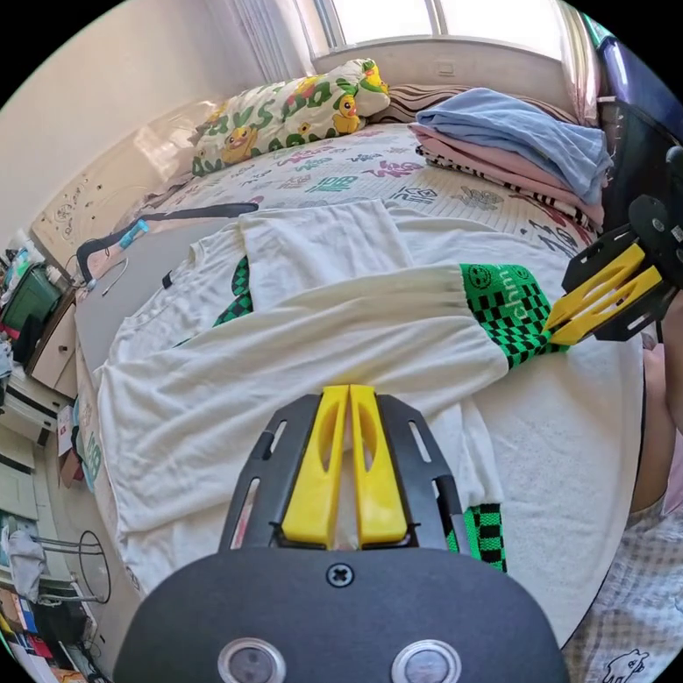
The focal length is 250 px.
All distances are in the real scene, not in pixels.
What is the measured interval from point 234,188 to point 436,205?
86.7cm

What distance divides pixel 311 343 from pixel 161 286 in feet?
1.701

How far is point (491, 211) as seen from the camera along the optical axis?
16.18 inches

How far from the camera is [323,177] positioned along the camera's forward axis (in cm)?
65.8

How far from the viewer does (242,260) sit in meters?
0.433

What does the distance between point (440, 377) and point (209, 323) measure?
34.1 cm

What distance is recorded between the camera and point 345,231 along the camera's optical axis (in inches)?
15.36

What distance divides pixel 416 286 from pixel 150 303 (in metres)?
0.577

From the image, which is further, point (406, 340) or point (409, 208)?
point (409, 208)

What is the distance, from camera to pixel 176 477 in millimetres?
217

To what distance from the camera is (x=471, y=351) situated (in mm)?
195

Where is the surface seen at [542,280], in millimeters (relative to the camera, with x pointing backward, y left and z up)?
(-261, -266, 93)

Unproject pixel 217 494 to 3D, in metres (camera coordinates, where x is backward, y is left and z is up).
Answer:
(-0.181, 0.117, -0.137)

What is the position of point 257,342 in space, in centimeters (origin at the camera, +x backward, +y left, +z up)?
(-27.9, 9.8, 0.1)

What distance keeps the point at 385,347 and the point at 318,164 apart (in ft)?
2.804

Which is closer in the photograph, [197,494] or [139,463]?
[197,494]

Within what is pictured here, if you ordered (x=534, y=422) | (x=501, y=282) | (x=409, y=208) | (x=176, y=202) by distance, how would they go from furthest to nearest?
(x=176, y=202) > (x=409, y=208) > (x=501, y=282) > (x=534, y=422)

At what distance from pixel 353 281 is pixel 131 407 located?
15.72 inches

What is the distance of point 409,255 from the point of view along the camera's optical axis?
1.039 feet

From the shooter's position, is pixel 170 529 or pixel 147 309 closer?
pixel 170 529

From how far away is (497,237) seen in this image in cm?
33.4

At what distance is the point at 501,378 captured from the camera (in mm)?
195

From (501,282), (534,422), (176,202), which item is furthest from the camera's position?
(176,202)
